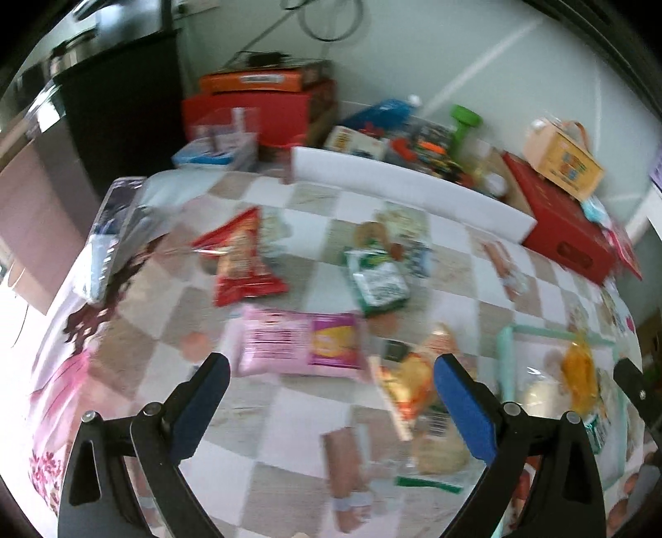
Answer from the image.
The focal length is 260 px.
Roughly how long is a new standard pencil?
About 19 cm

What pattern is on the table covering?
It has a checkered pattern of pale and greyish-beige squares.

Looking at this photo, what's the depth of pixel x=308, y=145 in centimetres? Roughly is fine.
39 cm.

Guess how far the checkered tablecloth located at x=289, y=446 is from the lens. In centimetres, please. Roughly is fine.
Roughly 17 cm from the viewpoint.

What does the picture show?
A gripper with two dark jaws is held over a cluttered table covered with snack packets, boxes and other small items.

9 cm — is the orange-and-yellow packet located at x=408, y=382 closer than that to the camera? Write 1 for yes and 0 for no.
0

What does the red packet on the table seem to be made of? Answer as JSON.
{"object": "red packet", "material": "plastic film"}

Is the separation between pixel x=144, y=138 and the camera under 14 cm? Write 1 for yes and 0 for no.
0

